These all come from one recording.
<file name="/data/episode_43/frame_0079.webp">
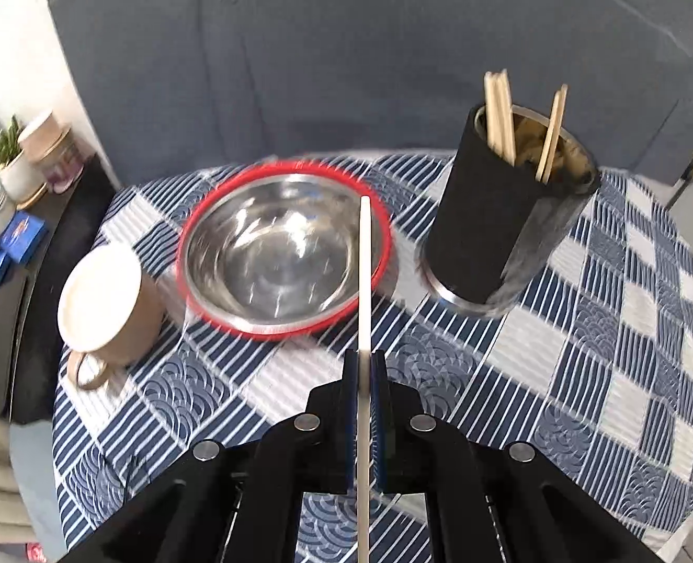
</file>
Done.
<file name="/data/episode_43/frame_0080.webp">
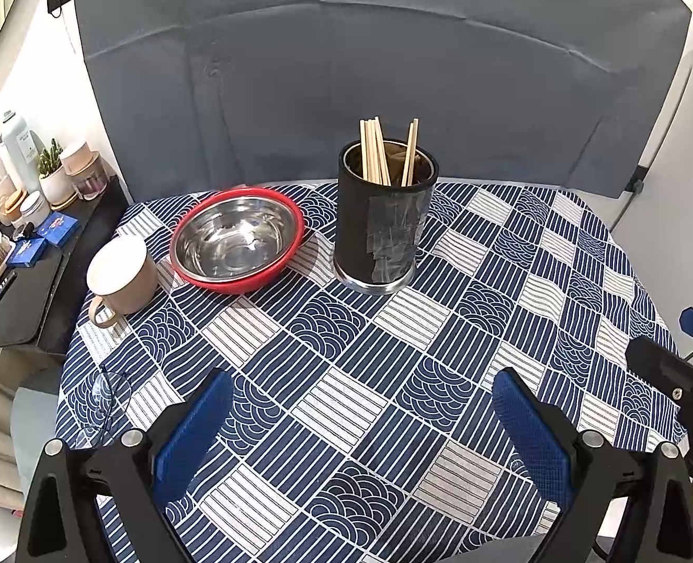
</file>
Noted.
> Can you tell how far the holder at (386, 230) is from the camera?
approximately 32.9 centimetres
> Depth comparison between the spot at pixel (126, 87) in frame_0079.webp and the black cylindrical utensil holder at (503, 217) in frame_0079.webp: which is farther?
the spot at pixel (126, 87) in frame_0079.webp
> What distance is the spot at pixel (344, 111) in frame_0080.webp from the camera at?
approximately 44.7 centimetres
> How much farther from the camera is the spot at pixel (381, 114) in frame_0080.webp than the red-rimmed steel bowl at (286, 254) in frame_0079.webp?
16.1 centimetres
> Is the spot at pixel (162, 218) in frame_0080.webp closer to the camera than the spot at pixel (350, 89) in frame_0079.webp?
nope
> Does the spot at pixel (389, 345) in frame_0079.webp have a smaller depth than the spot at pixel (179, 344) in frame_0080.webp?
yep
